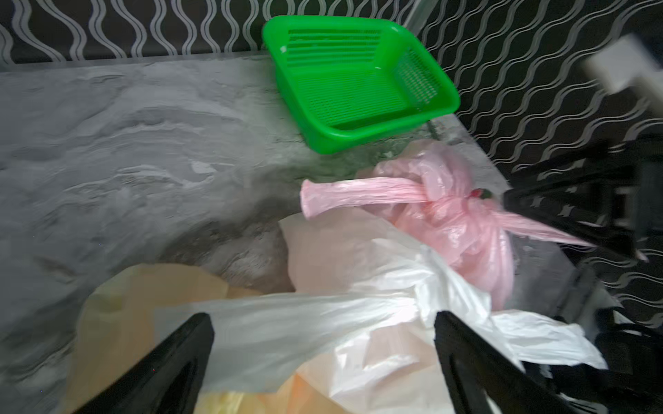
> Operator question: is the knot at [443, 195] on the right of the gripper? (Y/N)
Y
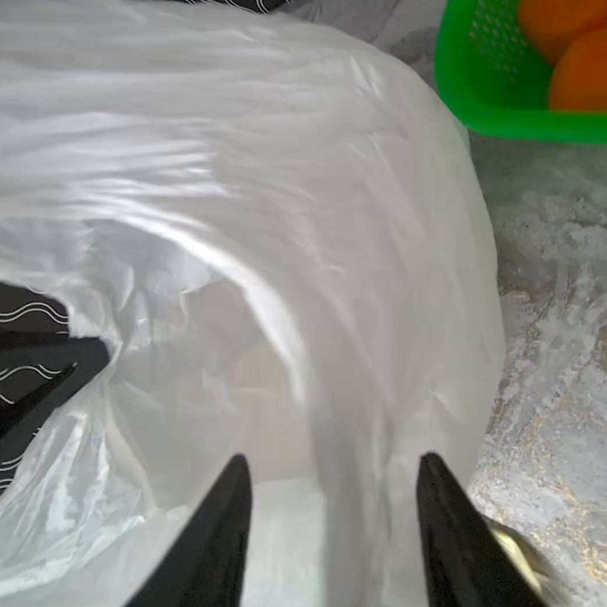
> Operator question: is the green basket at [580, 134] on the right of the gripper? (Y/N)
Y
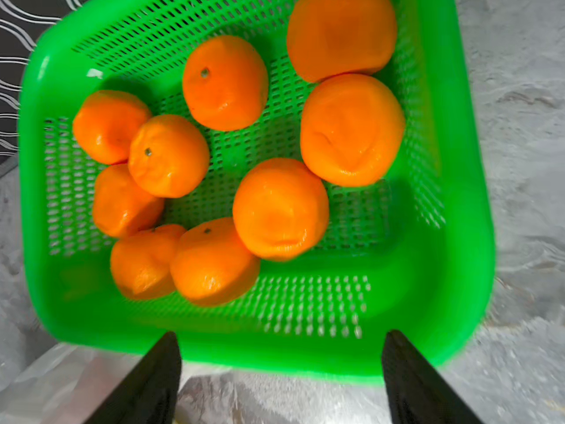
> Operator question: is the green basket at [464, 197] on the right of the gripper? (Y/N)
Y
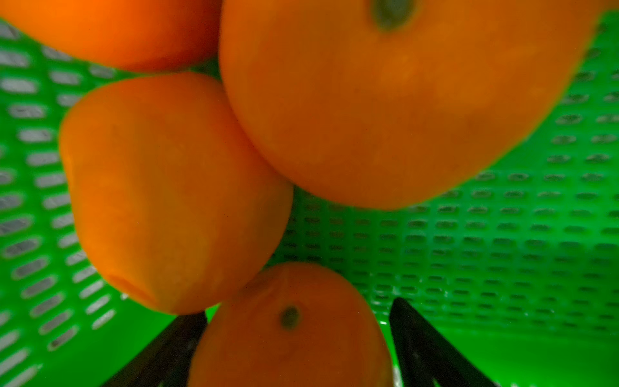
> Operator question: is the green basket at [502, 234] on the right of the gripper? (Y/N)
Y
